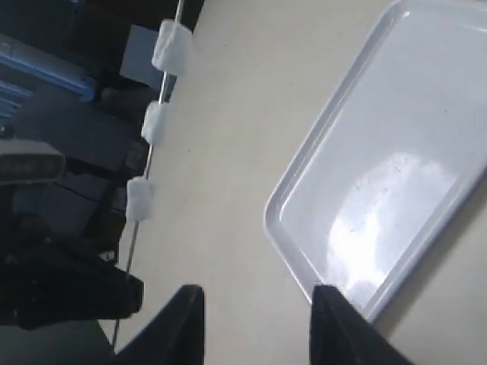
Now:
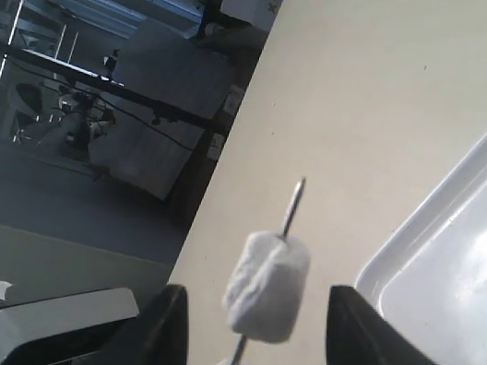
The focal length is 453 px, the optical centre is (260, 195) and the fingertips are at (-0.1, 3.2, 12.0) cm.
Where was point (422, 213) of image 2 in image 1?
[297, 158]
